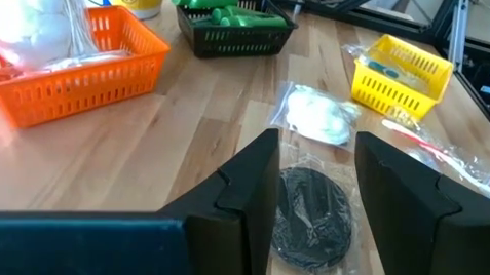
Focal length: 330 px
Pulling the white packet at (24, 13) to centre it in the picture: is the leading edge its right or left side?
Right

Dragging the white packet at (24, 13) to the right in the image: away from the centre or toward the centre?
Toward the centre

